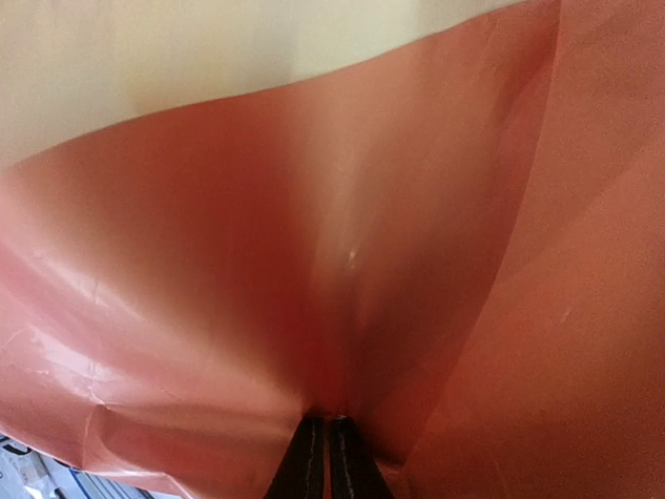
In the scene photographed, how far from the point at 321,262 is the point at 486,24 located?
0.232 ft

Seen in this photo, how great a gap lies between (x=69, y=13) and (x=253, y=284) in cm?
11.9

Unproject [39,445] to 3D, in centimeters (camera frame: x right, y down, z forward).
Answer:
(-17.9, 12.1, 14.8)

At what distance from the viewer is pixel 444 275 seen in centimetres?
8.4

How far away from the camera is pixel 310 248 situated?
92 millimetres

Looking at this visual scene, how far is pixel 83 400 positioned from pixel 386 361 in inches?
5.99

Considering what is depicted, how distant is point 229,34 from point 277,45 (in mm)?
15

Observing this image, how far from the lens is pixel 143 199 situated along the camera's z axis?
9.9 centimetres

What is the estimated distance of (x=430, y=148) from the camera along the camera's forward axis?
7.9 centimetres

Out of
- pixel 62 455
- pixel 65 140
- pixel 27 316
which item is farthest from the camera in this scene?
pixel 62 455

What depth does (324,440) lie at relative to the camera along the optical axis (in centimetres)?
7.9

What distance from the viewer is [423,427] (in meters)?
0.09

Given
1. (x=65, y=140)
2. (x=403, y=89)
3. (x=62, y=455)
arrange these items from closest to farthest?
1. (x=403, y=89)
2. (x=65, y=140)
3. (x=62, y=455)

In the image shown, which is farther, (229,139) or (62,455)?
(62,455)

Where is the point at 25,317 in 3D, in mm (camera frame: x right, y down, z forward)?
(-144, 32, 125)

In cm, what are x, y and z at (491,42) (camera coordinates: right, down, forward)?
(3.6, -4.7, 6.8)

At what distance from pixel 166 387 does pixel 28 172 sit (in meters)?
0.10

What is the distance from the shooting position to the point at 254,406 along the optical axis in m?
0.11

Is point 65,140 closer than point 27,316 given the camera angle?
Yes

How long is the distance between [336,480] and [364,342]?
1.42 inches

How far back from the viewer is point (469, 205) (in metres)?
0.08

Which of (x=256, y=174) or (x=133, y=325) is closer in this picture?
(x=256, y=174)

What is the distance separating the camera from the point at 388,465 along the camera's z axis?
8.8cm
